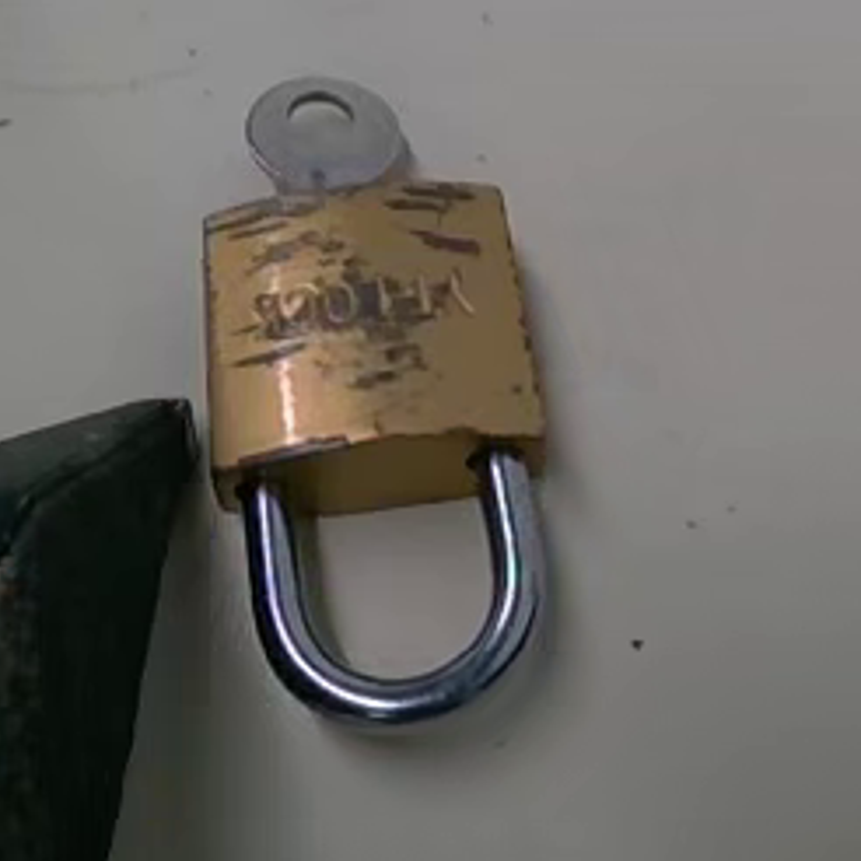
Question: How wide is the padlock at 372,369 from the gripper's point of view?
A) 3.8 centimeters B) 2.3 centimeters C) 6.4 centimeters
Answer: B)

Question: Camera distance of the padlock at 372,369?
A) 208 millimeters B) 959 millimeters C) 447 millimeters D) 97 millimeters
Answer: D)

